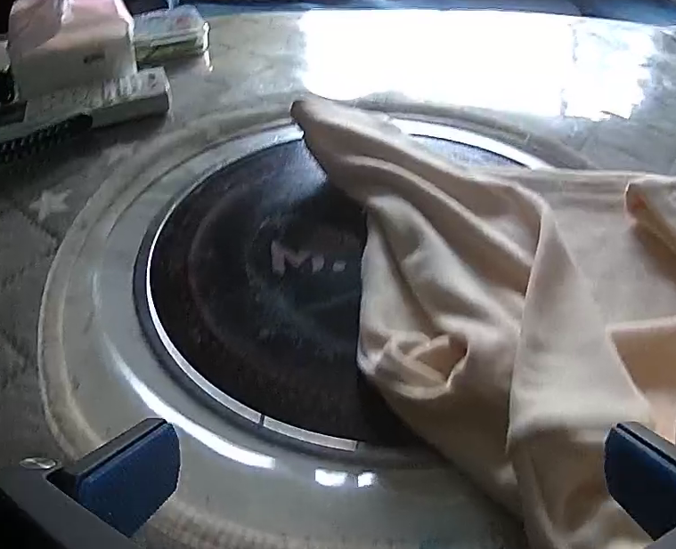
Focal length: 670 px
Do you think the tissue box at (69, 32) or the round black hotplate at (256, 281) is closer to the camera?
Of the tissue box at (69, 32) and the round black hotplate at (256, 281), the lower depth value goes to the round black hotplate.
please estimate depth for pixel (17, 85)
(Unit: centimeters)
Looking through the camera, pixel (17, 85) is about 40.4 centimeters away.
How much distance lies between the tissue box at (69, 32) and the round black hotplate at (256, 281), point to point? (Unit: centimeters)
The distance of the tissue box at (69, 32) from the round black hotplate at (256, 281) is about 24.5 centimeters.
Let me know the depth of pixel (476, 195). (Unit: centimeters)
In camera coordinates, pixel (476, 195) has a depth of 32.6 centimeters.
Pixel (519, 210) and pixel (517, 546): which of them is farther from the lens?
Between pixel (519, 210) and pixel (517, 546), the one lying at greater depth is pixel (519, 210).
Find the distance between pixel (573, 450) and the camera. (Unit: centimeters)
The camera's distance to pixel (573, 450) comes out to 18.1 centimeters.
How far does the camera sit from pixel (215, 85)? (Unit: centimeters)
The depth of pixel (215, 85) is 45.2 centimeters.
